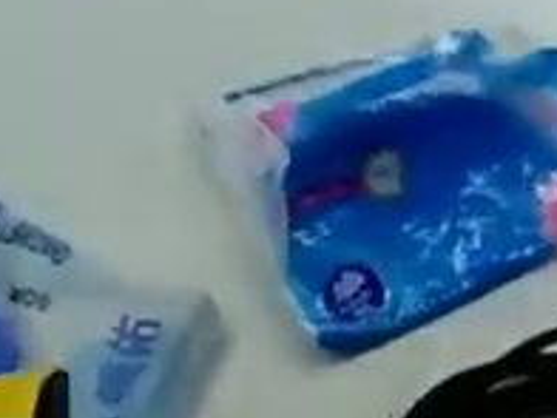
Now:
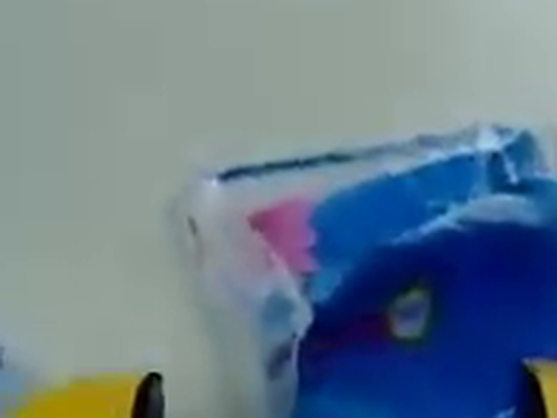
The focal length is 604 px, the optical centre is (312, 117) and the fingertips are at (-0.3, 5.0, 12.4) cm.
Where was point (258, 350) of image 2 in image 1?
[263, 216]
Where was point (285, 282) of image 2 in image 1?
[276, 163]
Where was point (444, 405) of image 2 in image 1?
[425, 244]
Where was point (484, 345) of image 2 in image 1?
[453, 195]
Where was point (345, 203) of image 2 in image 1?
[326, 101]
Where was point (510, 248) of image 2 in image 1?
[461, 115]
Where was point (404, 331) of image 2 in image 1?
[381, 187]
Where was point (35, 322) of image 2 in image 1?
[95, 220]
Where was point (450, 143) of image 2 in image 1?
[414, 51]
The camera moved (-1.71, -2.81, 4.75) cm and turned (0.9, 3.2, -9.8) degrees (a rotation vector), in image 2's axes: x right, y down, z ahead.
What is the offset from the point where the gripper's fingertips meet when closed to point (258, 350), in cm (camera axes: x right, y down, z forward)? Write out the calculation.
Match in image 1: (263, 216)
Lens distortion: too large to triangulate
Estimated depth: about 14.9 cm
Right of the camera: about -1.4 cm
Down from the camera: about 6.1 cm
Offset = (right, down, depth) - fingertips = (-1.4, 6.1, 14.9) - (-0.3, 5.0, 12.4) = (-1.1, 1.1, 2.5) cm
Between the fingers? no
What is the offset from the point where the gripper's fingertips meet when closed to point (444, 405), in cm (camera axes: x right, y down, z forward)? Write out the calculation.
Match in image 1: (425, 244)
Lens distortion: too large to triangulate
Estimated depth: about 14.7 cm
Right of the camera: about 3.6 cm
Down from the camera: about 7.8 cm
Offset = (right, down, depth) - fingertips = (3.6, 7.8, 14.7) - (-0.3, 5.0, 12.4) = (3.9, 2.8, 2.3) cm
Between the fingers? no
